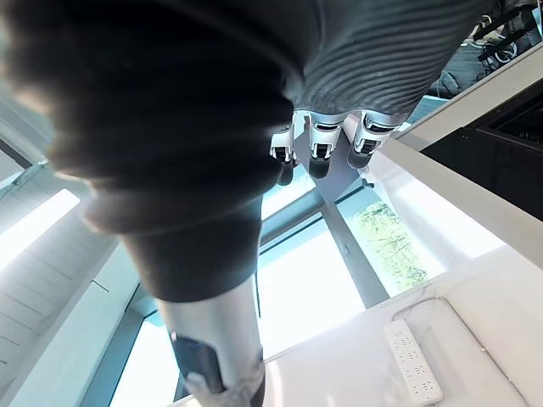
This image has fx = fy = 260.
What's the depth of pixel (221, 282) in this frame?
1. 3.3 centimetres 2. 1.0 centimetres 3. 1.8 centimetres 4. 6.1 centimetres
4
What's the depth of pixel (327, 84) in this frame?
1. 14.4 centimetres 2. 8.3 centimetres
2
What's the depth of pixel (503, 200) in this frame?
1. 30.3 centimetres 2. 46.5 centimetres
1
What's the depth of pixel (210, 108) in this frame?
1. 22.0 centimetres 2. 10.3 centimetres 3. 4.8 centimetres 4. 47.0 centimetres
3
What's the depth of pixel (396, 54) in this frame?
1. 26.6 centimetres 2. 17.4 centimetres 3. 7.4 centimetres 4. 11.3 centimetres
3
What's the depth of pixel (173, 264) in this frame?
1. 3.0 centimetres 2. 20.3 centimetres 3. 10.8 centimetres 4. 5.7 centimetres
4
